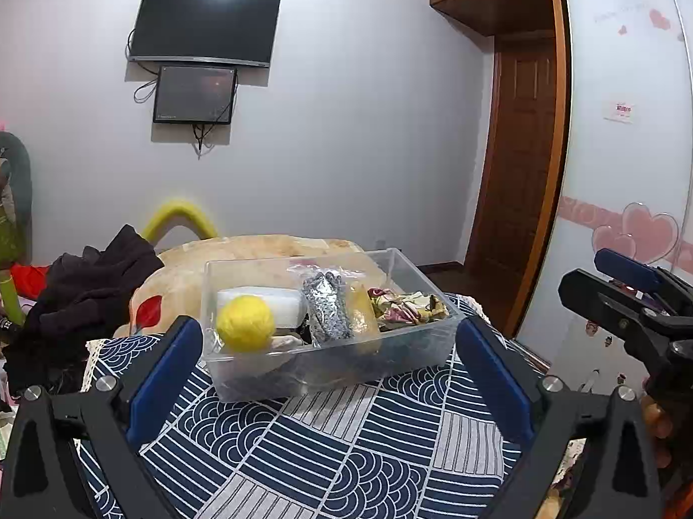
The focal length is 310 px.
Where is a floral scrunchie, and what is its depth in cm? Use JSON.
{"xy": [407, 308], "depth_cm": 28.0}
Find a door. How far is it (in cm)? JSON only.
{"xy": [520, 149], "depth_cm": 179.4}
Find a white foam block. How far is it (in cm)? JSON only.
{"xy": [280, 301], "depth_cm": 24.9}
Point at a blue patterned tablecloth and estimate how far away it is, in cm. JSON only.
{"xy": [330, 468], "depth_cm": 19.5}
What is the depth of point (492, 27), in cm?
165.7
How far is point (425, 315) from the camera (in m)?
0.272
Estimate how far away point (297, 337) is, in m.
0.246
